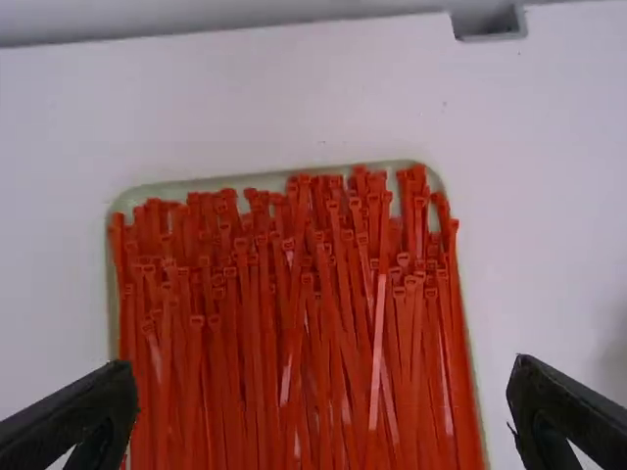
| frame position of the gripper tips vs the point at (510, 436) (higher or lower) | higher |
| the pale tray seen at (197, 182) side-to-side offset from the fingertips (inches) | left 4 |
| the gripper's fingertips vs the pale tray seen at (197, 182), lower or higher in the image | lower |
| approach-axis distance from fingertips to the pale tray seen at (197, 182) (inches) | 8 |
